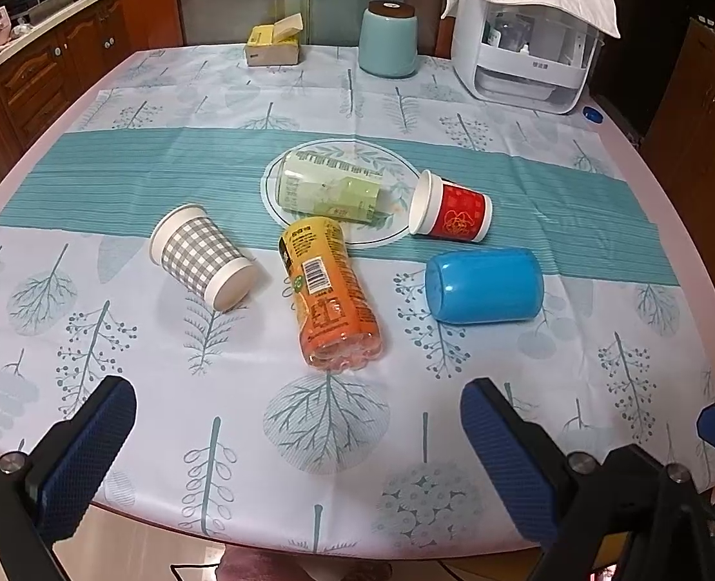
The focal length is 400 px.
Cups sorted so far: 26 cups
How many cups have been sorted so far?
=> A total of 26 cups have been sorted so far.
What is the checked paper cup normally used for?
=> Holding drinks.
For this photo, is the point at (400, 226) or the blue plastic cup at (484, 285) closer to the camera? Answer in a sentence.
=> Between the point at (400, 226) and the blue plastic cup at (484, 285), the one that comes first in depth is the blue plastic cup.
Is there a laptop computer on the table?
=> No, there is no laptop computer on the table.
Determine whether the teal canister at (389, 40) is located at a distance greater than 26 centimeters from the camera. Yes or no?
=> yes
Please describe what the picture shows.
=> The picture shows several cups and drink containers lying on a table with a plant-patterned cloth, with a dark gripper in the foreground and household items at the far end of the table.
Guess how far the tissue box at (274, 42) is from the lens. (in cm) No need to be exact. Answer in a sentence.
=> The range from the camera to the tissue box at (274, 42) is 66 centimeters.
